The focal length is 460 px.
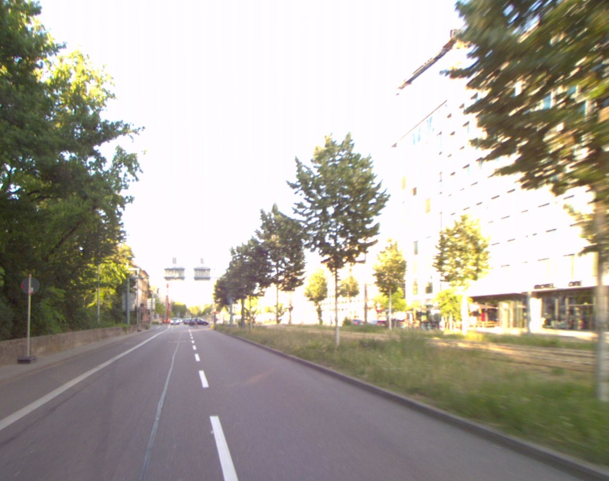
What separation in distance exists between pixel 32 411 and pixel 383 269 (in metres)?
32.9

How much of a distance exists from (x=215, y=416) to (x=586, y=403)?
527 cm

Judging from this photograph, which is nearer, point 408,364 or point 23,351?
point 408,364

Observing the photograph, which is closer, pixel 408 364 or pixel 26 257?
pixel 408 364

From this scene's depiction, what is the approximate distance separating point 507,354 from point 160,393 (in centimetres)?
1252

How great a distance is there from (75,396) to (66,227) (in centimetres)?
1509

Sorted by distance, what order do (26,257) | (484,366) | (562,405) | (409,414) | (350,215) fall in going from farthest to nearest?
(26,257) > (350,215) > (484,366) > (409,414) > (562,405)

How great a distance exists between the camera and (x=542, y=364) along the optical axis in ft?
43.6

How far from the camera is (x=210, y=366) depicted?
1390cm

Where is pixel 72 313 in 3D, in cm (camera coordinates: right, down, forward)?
(-1385, 423, 2525)

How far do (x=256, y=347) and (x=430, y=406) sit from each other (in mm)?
15608

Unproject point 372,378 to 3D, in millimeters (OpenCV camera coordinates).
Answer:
(1399, 2929, 9549)

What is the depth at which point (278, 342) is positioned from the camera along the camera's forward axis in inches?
790

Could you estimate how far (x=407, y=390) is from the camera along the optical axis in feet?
27.3

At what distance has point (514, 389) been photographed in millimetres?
8280

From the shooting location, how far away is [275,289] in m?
25.4

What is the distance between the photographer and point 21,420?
6698 mm

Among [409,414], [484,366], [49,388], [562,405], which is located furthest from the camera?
[484,366]

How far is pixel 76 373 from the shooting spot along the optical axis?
41.7 feet

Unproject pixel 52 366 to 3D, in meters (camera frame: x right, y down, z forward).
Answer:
(-8.63, 4.23, 14.09)

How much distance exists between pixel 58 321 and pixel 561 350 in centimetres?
2241

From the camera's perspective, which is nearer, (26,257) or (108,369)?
(108,369)

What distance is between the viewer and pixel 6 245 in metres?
16.7
